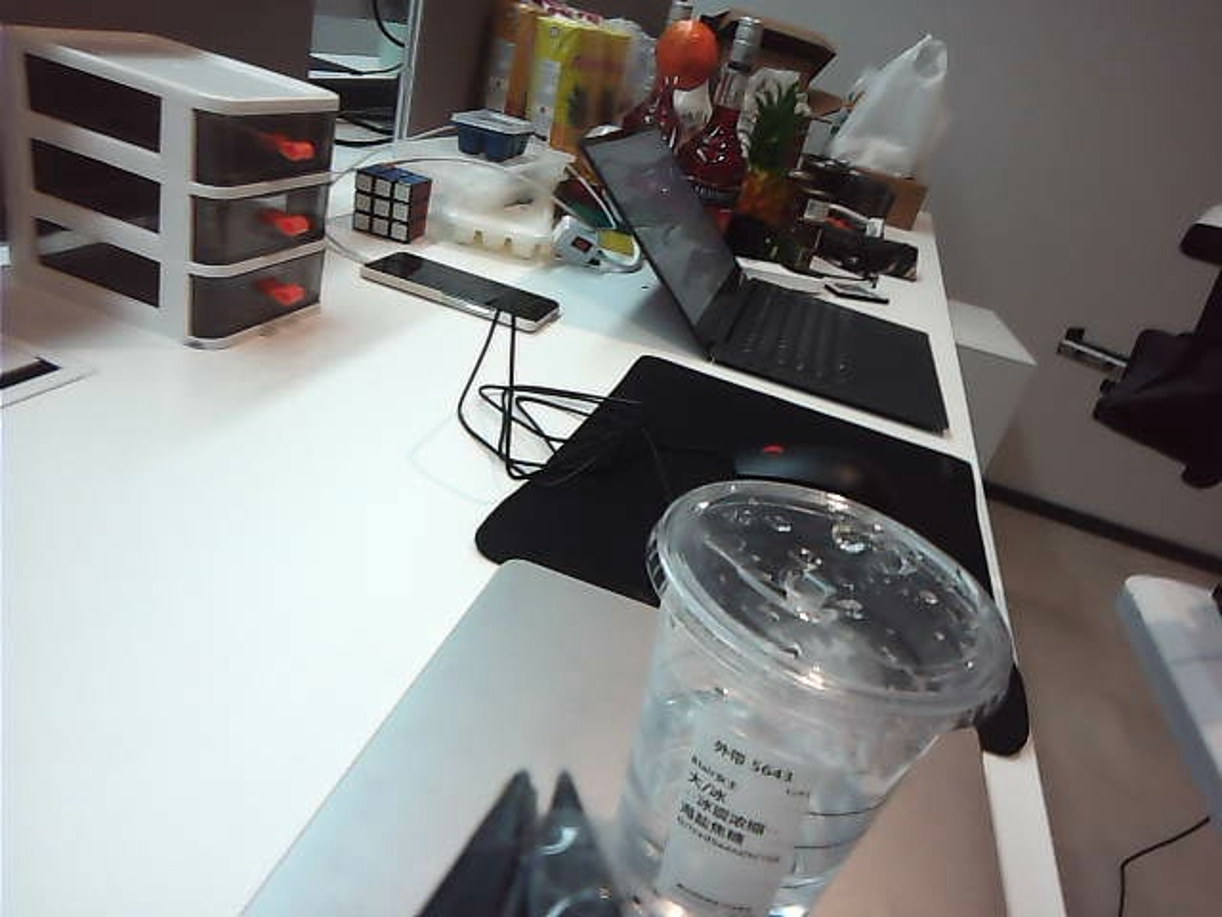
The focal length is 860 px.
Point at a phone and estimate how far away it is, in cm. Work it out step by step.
Pixel: (405, 272)
Endpoints: (375, 261), (551, 319)
Size in the image = √((551 − 375)² + (319 − 261)²) = 185 px
True size ≈ 16.3 cm
Depth = focal length × true size ÷ size in the image = 860 × 16.3 ÷ 185 = 75.8 cm
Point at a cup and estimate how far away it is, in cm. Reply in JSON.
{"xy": [825, 644], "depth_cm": 20.0}
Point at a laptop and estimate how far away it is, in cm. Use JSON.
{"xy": [766, 329], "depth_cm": 86.0}
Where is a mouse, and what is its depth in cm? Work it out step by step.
Pixel: (791, 463)
Endpoints: (736, 450), (885, 485)
Size in the image = √((885 − 736)² + (485 − 450)²) = 153 px
True size ≈ 10.0 cm
Depth = focal length × true size ÷ size in the image = 860 × 10.0 ÷ 153 = 56.2 cm
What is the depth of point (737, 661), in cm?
20.1
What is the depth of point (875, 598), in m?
0.220
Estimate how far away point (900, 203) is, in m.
1.696
